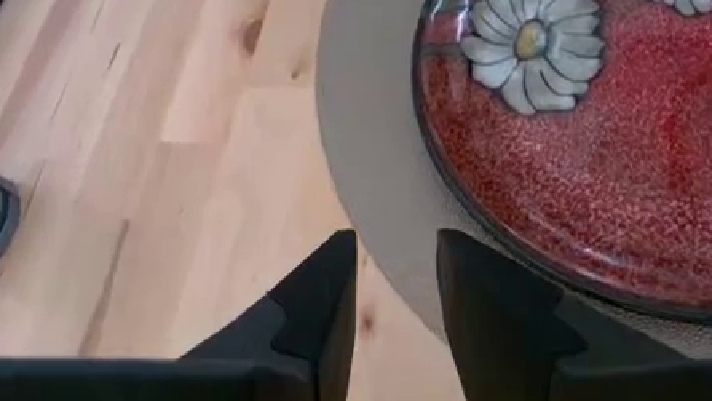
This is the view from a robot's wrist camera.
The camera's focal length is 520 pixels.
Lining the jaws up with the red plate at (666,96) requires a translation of 11.7 centimetres to the right and 1.0 centimetres up.
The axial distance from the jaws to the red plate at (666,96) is 10.9 centimetres.
